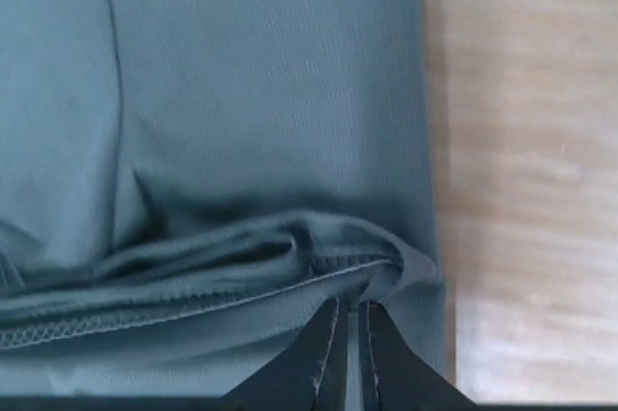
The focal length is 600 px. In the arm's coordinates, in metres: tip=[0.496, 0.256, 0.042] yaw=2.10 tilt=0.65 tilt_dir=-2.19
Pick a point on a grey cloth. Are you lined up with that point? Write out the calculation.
Grey cloth: at (151, 140)
Spot straight below the gripper: (359, 301)
Error right in the picture ≈ -0.059 m
Error up in the picture ≈ 0.039 m
Picture right, in the arm's axes = (cos(yaw), sin(yaw)) = (cos(2.10), sin(2.10)) = (-0.505, 0.863)
Picture up, in the arm's axes = (-sin(yaw), cos(yaw)) = (-0.863, -0.505)
Move = error right × picture right + error up × picture up = -0.059 × (-0.505, 0.863) + 0.039 × (-0.863, -0.505) = (-0.004, -0.071) m
New position = tip + move = (0.496, 0.256) + (-0.004, -0.071) = (0.492, 0.185) m
Length of the move = √((-0.004)² + (-0.071)²) = 0.071 m
Lined up (within 0.02 m)? 0.071 ≥ 0.02, so no
